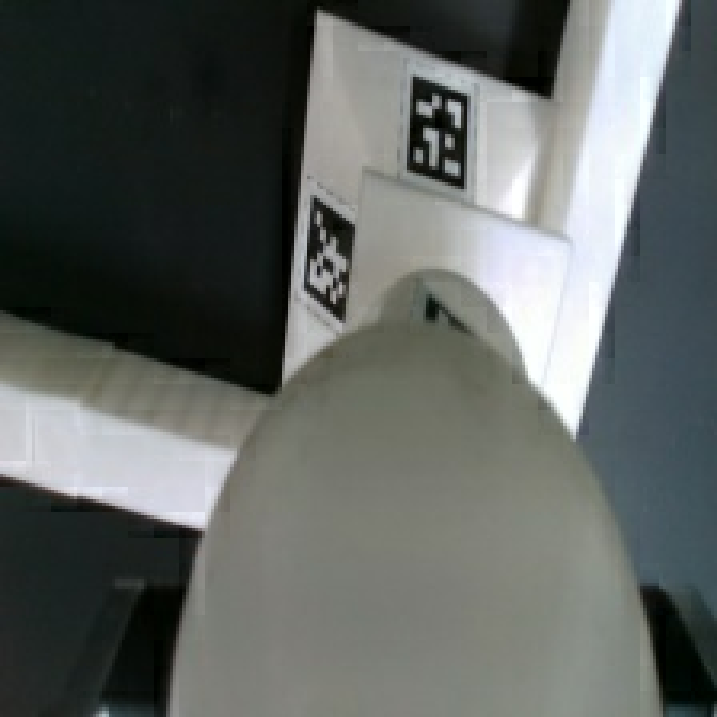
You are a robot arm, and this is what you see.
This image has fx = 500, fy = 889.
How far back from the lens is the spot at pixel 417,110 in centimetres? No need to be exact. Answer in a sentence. Relative to the camera, the spot at pixel 417,110 sits at a depth of 17 cm.
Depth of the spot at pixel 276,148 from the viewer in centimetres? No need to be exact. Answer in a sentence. The camera sees the spot at pixel 276,148 at a depth of 19 cm.
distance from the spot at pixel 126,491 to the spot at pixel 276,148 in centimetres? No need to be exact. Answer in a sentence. The segment joining the spot at pixel 126,491 and the spot at pixel 276,148 has a length of 9 cm.
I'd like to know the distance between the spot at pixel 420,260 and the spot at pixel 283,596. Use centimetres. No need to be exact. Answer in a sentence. Going straight from the spot at pixel 420,260 to the spot at pixel 283,596 covers 8 cm.
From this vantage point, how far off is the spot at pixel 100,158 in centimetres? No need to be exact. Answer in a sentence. The image puts the spot at pixel 100,158 at a depth of 18 cm.
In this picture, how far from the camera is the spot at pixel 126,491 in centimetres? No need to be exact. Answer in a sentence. The spot at pixel 126,491 is at a depth of 18 cm.
